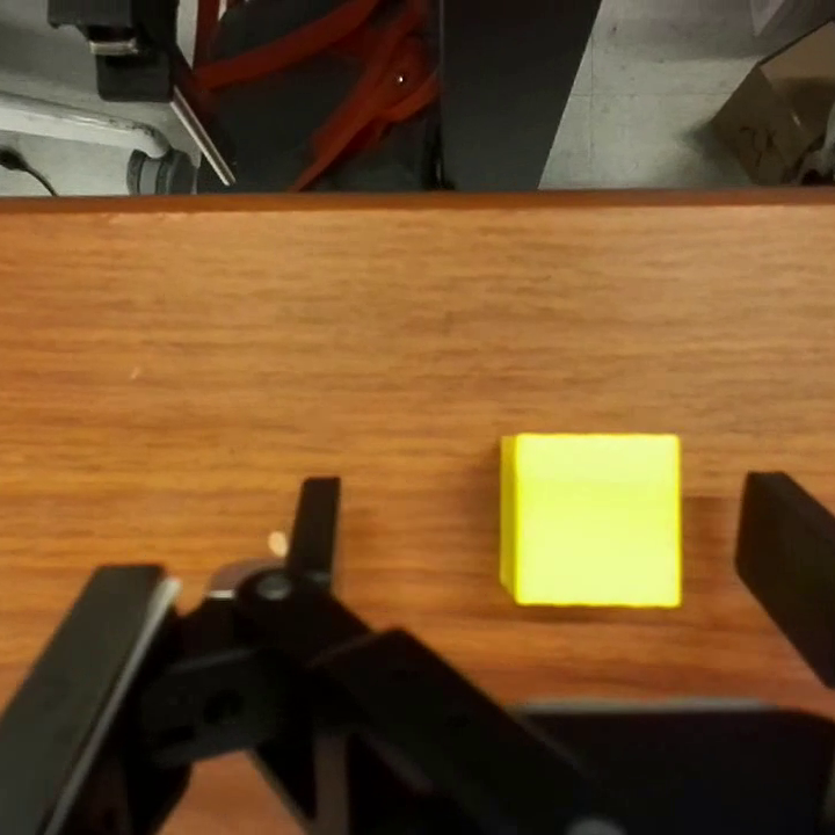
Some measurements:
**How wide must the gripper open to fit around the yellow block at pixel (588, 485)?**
Something like 3.5 cm.

